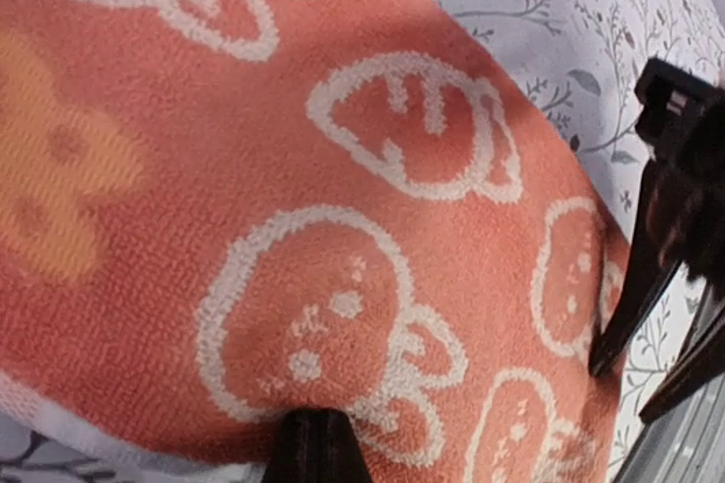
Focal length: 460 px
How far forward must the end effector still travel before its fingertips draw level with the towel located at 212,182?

2.2 cm

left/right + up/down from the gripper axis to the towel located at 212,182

left by 2.1 cm, up by 5.0 cm

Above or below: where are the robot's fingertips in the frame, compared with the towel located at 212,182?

below

